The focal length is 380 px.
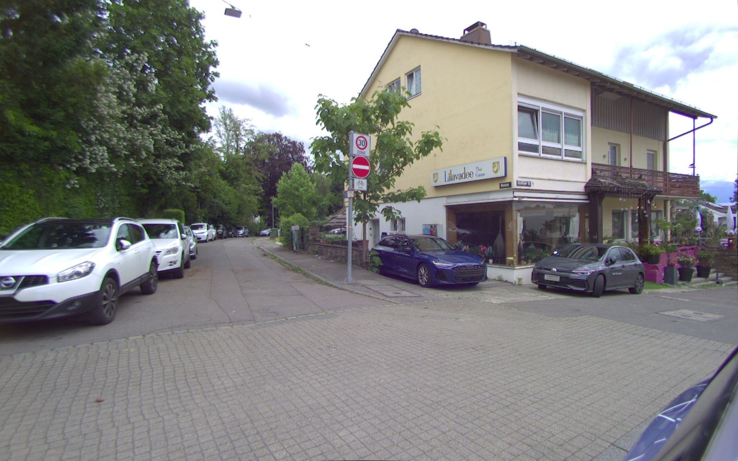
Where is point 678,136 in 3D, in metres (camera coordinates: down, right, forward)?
(-4.64, 16.85, 20.43)

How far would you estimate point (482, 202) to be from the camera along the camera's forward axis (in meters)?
13.2

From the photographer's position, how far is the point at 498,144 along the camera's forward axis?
41.0 feet

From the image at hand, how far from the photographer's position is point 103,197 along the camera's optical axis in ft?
36.3

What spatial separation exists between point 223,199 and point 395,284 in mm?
37977

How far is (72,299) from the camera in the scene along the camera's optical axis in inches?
201

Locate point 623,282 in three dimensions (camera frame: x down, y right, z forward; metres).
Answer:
(1.59, 7.53, 11.07)

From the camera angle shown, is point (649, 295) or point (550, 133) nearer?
point (649, 295)

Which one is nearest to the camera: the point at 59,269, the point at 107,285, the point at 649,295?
the point at 59,269

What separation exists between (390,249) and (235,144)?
48480mm

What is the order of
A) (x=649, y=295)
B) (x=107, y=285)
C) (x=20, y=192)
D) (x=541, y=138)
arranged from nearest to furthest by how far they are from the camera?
(x=107, y=285), (x=20, y=192), (x=649, y=295), (x=541, y=138)

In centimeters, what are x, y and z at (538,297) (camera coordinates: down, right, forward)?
(171, 435, 950)

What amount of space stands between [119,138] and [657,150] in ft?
81.4

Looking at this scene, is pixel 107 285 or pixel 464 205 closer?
pixel 107 285

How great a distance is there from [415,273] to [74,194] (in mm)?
9293

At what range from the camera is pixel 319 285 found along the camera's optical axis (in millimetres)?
9764

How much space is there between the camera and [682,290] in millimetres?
13346

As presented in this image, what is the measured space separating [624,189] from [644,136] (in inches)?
281

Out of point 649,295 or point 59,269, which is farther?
point 649,295

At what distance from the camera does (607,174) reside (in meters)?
14.6

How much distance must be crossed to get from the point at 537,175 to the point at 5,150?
544 inches

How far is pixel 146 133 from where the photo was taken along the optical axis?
11674mm

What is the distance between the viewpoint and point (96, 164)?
1022cm
